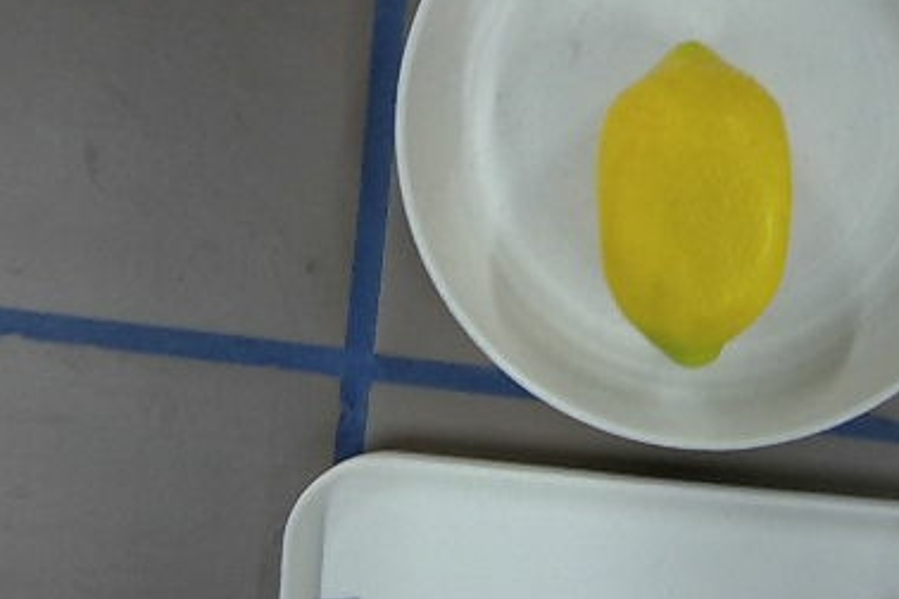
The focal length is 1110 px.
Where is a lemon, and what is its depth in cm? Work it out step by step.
Location: (693, 162)
Edges: (694, 41), (694, 364)
Size in the image = 364 − 41 = 323 px
Real size ≈ 9.8 cm
Depth = focal length × real size / size in the image = 1110 × 9.8 / 323 = 33.7 cm
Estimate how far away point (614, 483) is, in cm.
37.6
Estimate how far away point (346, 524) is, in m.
0.380
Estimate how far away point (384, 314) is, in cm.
37.3
